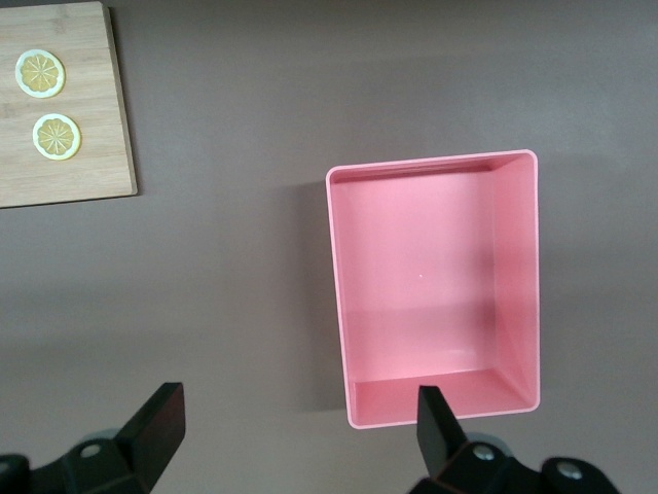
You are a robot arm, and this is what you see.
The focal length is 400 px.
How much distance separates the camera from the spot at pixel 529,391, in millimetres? 505
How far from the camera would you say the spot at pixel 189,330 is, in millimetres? 572
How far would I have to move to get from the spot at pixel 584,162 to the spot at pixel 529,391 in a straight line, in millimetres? 321
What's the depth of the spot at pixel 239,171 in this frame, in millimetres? 540
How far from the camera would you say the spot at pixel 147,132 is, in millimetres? 529
